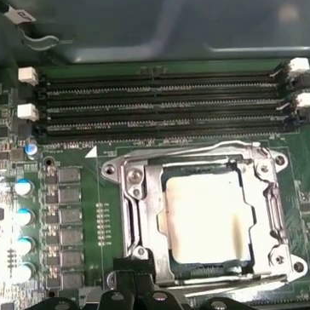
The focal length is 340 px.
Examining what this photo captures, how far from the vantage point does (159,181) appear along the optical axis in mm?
179

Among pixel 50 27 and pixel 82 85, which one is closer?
pixel 50 27

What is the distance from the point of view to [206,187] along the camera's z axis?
0.181 meters

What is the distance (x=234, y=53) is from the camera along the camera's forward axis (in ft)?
0.670

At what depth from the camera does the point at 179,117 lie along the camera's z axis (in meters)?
0.193

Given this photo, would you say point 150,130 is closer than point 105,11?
No

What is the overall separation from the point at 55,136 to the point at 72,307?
0.098 m

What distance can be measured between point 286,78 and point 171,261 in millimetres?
119

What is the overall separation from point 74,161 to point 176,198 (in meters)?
0.058

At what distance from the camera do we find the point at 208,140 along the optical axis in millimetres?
193

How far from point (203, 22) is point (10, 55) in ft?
0.340

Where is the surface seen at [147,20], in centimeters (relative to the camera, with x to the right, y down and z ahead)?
(-0.4, -6.7, 16.6)

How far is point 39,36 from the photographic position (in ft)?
0.548

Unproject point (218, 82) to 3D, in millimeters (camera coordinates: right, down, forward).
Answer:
(36, -42, 201)

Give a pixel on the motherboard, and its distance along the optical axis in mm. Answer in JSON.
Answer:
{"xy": [4, 218], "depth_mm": 167}

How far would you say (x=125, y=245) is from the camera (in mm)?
172

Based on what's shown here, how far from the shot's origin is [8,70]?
0.185m
